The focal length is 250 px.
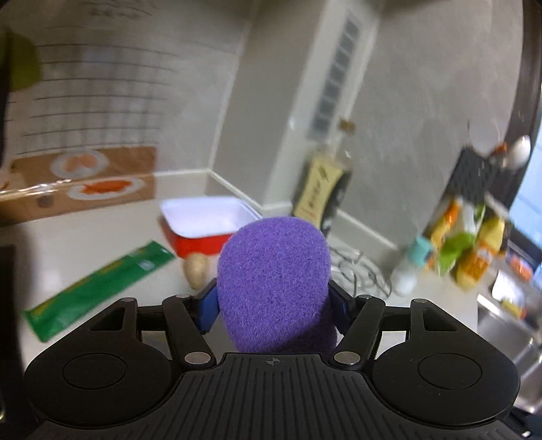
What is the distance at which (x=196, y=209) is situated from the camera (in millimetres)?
450

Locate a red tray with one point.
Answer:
[207,230]

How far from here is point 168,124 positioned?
46.4 cm

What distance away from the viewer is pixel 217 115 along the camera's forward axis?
533 millimetres

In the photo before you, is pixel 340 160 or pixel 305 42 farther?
pixel 340 160

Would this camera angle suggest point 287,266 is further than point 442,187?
No

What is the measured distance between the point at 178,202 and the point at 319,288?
36.4 centimetres

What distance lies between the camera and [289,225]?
13.3cm

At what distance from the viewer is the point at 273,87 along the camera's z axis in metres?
0.432

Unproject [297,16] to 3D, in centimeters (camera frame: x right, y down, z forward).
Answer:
(4.9, -39.6, 36.0)

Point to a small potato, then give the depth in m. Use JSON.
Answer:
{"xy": [195, 269], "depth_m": 0.336}

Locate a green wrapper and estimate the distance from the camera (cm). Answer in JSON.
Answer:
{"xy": [98, 293], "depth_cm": 26.6}

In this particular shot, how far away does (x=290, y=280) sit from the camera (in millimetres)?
121

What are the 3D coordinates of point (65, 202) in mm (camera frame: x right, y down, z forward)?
(-392, -41, 365)

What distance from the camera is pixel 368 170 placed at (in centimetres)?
53.5

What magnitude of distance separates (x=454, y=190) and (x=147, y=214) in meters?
0.625

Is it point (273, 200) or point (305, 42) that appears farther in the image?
point (273, 200)

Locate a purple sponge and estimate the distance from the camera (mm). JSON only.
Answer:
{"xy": [274, 281], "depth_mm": 121}

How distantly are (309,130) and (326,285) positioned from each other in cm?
41.2

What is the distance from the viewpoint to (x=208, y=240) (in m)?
0.375

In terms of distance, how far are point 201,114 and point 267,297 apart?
1.633 ft
